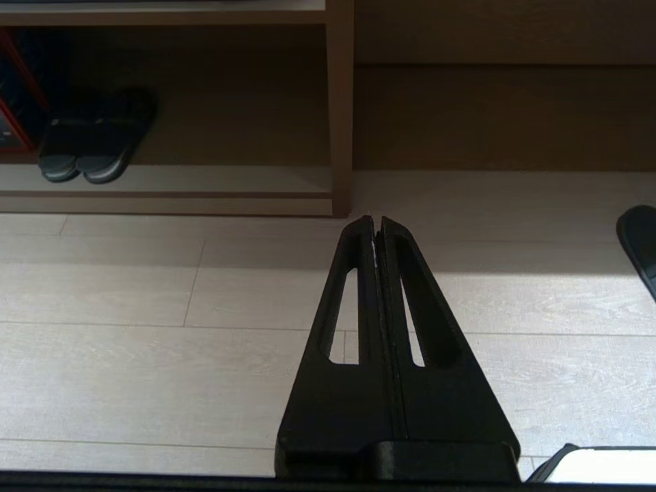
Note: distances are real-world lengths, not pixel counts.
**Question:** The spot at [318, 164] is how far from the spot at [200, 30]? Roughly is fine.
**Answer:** It's about 524 mm.

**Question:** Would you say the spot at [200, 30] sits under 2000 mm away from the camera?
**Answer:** yep

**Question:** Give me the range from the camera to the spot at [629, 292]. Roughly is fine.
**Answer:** I'd estimate 798 mm.

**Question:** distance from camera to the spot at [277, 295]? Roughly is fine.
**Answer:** Roughly 826 mm from the viewpoint.

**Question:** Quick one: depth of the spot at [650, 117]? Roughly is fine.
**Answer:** Depth: 1047 mm.

